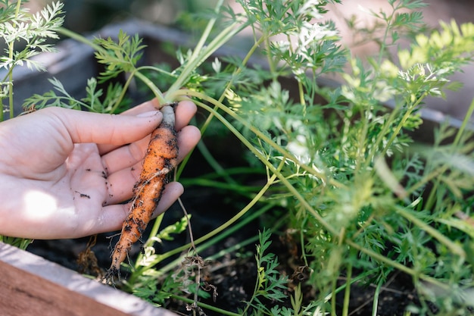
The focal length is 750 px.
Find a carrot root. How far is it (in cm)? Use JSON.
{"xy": [148, 187], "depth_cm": 41.8}
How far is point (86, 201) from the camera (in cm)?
41.9
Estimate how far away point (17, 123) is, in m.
0.40
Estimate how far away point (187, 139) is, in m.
0.43
